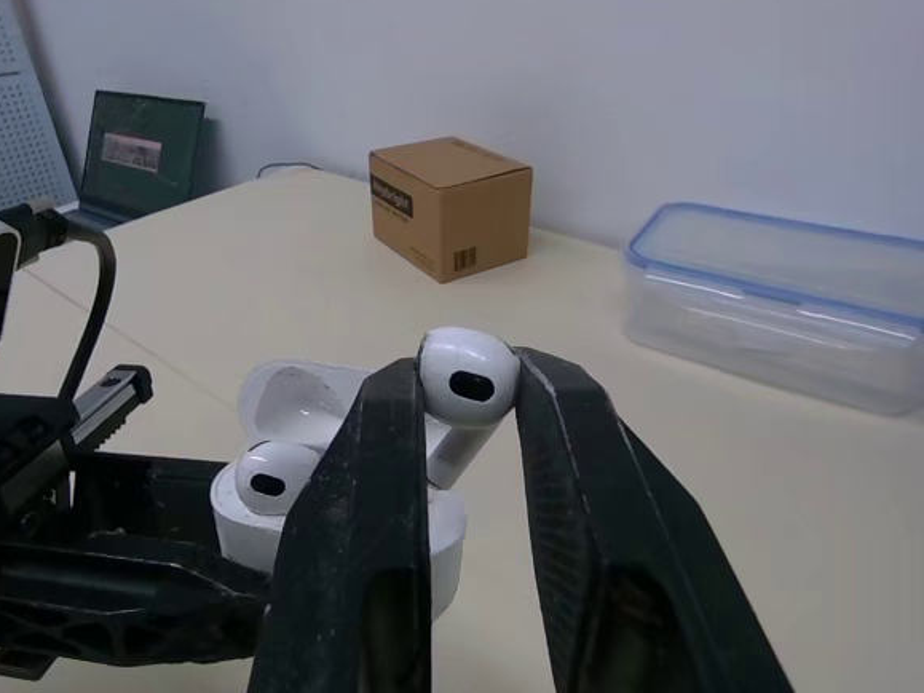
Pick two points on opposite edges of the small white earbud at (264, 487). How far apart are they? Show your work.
Actual size ~ 1.4 cm
Endpoints: (253, 511), (286, 444)
Apparent size = sqrt((286 - 253)**2 + (511 - 444)**2) = 75 px
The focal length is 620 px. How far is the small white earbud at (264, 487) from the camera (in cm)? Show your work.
Depth = focal length * actual size / apparent size = 620 * 1.4 / 75 = 11.6 cm
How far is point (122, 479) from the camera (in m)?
0.151
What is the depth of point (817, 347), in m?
0.396
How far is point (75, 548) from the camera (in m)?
0.123
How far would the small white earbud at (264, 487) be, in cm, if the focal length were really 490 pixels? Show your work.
Depth = focal length * actual size / apparent size = 490 * 1.4 / 75 = 9.1 cm
